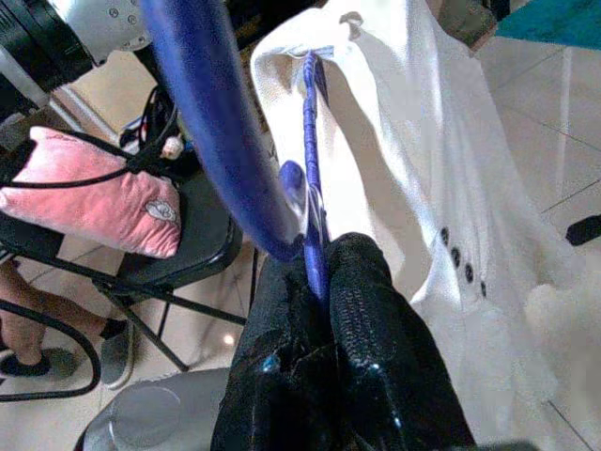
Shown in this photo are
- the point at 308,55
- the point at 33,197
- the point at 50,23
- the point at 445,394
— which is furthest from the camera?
the point at 33,197

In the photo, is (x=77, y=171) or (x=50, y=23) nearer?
(x=50, y=23)

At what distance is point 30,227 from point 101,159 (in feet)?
0.752

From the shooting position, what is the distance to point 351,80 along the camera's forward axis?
147mm

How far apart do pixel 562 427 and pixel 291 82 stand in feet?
2.951

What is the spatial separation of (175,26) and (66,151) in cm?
103.4

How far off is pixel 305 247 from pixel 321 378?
28 millimetres

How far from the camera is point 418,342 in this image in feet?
0.205

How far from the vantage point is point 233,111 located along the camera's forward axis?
0.204ft

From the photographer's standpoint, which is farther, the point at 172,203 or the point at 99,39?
the point at 172,203

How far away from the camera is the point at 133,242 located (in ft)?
3.305

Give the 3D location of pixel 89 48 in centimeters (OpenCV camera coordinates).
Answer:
(-13.9, -11.4, 25.0)

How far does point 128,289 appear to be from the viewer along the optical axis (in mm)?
976

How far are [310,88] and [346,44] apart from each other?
0.034 meters

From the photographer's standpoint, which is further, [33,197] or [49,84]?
[33,197]

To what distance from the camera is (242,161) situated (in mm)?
67

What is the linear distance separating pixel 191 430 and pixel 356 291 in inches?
12.52

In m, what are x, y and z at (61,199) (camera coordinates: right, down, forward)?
(-0.559, -0.051, 0.889)

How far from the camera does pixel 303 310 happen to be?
2.67 inches

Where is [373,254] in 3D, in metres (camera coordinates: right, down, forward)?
(0.015, 0.007, 0.079)

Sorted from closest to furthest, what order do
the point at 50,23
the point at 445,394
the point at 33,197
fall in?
1. the point at 445,394
2. the point at 50,23
3. the point at 33,197

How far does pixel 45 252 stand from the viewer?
89.1 cm

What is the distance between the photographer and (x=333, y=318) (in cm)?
6.7
